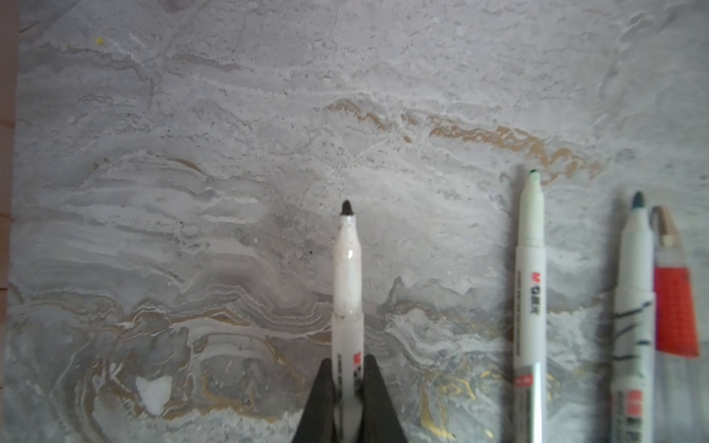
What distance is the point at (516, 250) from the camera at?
About 10.3 cm.
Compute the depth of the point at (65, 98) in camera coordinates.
The depth is 16.0 cm.
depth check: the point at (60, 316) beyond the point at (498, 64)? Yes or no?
yes
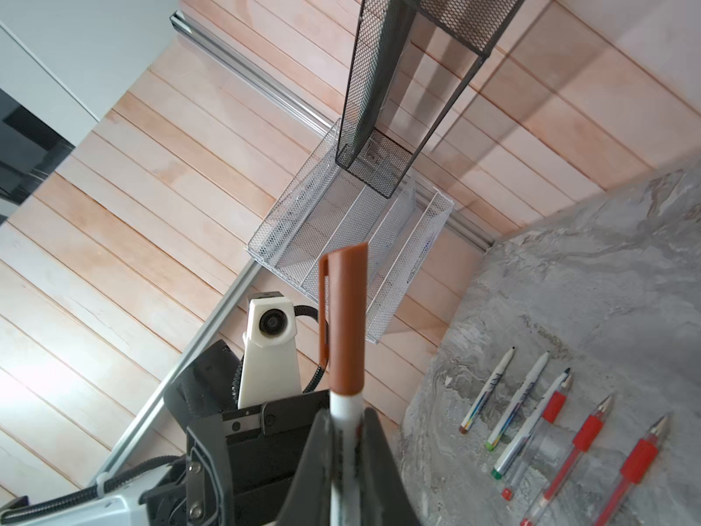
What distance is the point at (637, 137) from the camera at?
About 39.8 cm.
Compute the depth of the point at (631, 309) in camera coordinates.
The depth is 29.8 cm.
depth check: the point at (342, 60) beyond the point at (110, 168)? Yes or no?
no
